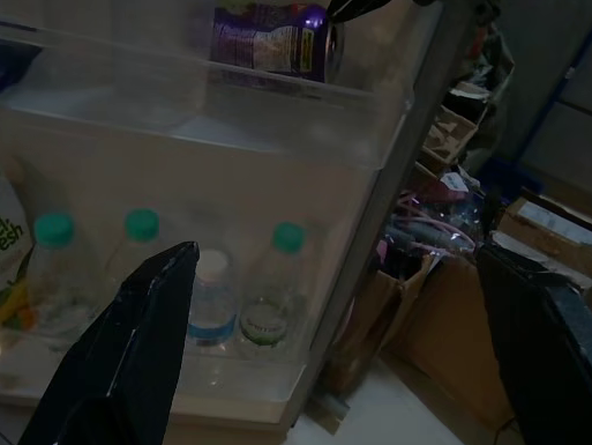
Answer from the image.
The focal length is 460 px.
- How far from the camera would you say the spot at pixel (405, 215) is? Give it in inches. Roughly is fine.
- approximately 29 in
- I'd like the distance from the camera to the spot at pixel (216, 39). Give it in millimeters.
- approximately 296 mm
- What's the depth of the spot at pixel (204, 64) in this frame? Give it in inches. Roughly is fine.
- approximately 11 in
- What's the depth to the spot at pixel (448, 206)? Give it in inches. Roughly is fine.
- approximately 29 in
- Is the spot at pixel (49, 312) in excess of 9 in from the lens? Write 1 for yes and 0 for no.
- 1
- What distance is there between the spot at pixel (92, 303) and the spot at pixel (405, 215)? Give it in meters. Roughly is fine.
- approximately 0.48 m
